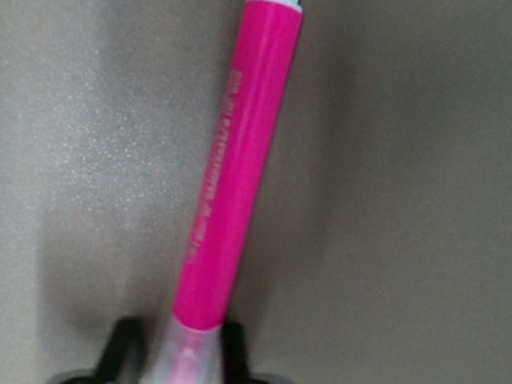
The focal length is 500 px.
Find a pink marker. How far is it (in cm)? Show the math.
Pixel: (271, 20)
Edge pixels: (197, 203), (250, 216)
Apparent size = √((250 - 197)² + (216 - 203)²) = 55 px
True size ≈ 1.5 cm
Distance from the camera = focal length · true size / apparent size = 500 · 1.5 / 55 = 13.6 cm
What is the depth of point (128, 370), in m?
0.140
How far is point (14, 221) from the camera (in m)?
0.149
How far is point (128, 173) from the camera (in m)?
0.145
